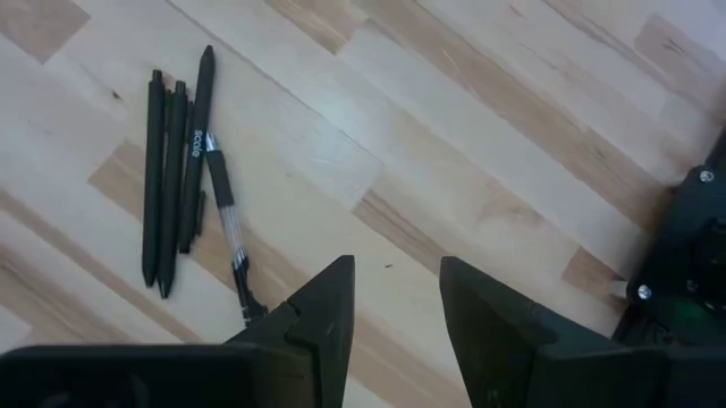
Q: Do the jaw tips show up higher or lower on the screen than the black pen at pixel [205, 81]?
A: Lower.
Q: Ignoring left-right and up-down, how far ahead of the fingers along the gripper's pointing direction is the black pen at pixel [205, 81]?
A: 17 cm.
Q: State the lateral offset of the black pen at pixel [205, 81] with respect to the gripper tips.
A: Left by 12 cm.
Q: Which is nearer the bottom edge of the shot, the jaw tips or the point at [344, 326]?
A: The point at [344, 326].
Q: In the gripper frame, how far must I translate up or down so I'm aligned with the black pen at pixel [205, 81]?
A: Up by 5 cm.
